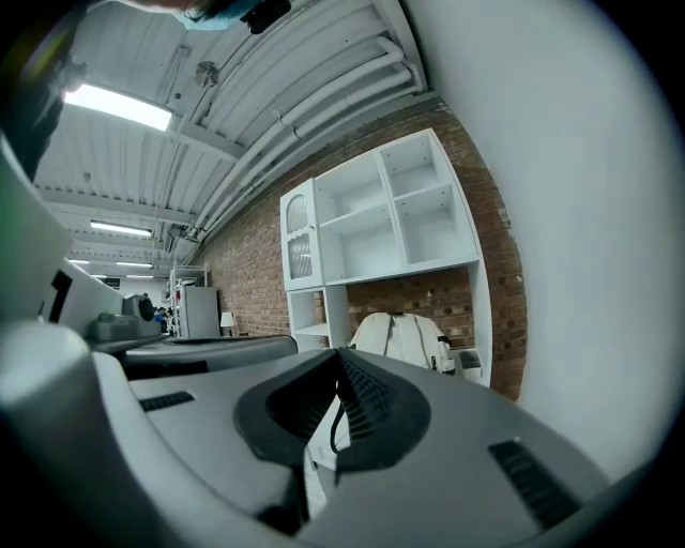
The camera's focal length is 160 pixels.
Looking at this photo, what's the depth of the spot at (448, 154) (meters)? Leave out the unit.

0.777

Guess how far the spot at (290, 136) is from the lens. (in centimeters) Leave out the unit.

110.2

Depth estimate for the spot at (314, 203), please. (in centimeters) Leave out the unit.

87.5

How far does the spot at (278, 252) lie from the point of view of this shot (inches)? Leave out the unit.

60.0

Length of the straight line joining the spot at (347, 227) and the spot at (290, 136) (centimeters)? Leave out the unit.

100.5

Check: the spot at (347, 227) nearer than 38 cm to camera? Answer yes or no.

No.

